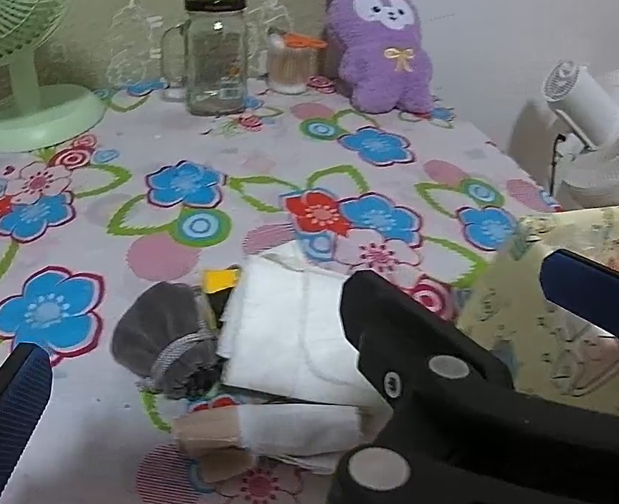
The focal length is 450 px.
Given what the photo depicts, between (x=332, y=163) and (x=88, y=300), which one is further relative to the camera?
(x=332, y=163)

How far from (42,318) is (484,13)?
2.593ft

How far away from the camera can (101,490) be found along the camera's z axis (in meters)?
0.18

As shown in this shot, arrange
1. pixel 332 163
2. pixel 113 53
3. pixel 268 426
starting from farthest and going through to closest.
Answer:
1. pixel 113 53
2. pixel 332 163
3. pixel 268 426

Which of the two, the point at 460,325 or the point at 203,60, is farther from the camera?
the point at 203,60

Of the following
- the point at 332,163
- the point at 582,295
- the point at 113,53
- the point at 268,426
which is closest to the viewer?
the point at 582,295

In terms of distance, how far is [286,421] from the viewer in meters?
0.21

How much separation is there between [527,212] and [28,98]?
56.8 centimetres

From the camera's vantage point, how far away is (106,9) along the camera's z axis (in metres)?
0.51

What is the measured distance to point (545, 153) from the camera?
3.045ft

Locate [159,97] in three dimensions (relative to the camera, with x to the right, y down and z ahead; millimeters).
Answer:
(-192, -203, 547)

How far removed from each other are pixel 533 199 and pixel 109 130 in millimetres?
477

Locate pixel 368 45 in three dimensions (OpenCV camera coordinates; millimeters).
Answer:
(85, -260, 537)

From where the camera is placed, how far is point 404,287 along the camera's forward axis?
1.058ft

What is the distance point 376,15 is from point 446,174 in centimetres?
24.3

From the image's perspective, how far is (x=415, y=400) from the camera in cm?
6.7

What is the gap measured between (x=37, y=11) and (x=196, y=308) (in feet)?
1.07

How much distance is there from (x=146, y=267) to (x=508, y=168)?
0.41m

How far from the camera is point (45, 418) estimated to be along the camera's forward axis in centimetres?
20.5

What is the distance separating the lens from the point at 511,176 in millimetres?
479

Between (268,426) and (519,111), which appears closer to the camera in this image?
(268,426)

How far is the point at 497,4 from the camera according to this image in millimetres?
671

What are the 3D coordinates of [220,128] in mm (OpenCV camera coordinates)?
(-97, -139, 488)
